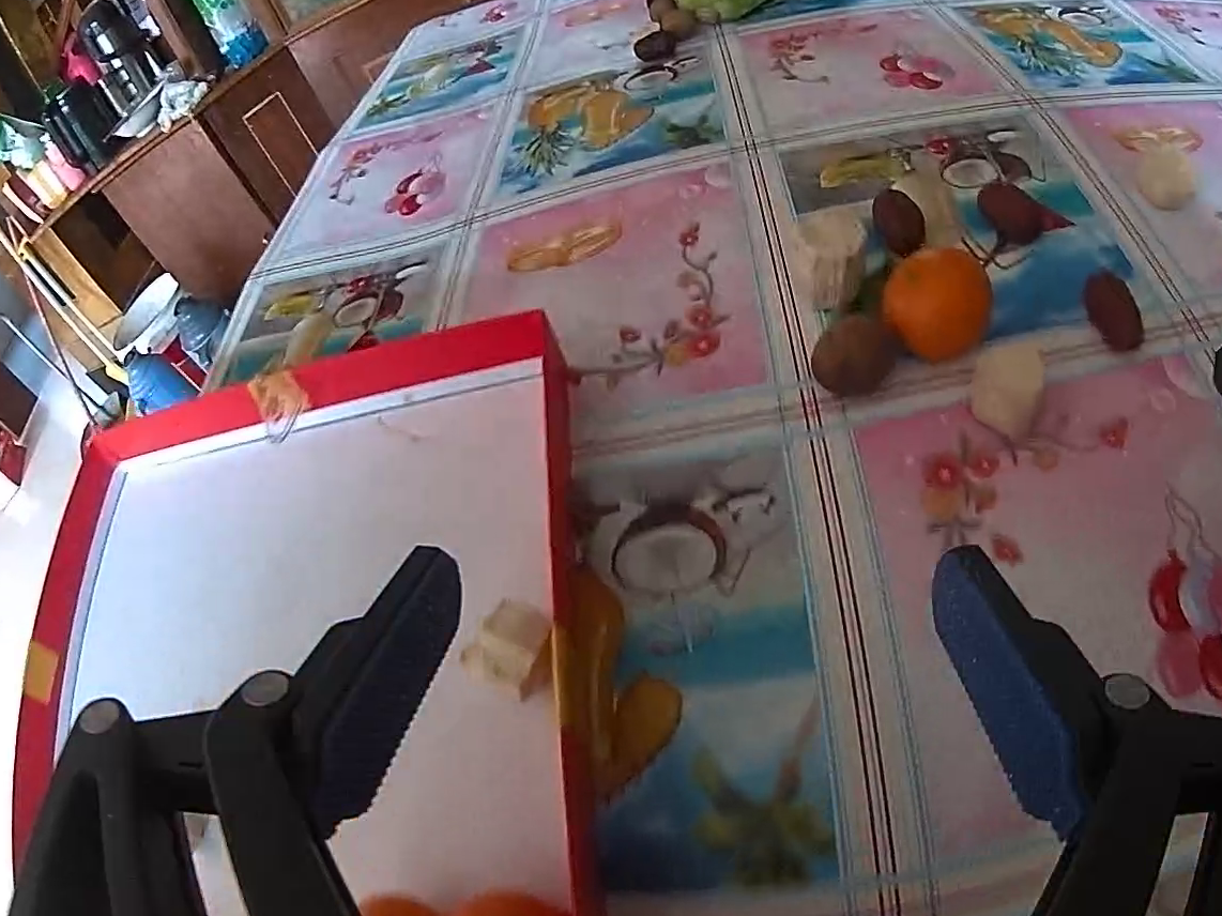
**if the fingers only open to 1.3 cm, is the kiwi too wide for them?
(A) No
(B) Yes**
B

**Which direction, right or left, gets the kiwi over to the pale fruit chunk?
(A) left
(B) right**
A

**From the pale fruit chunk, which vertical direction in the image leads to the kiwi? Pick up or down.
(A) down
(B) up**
B

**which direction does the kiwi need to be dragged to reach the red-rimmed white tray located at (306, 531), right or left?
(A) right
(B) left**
B

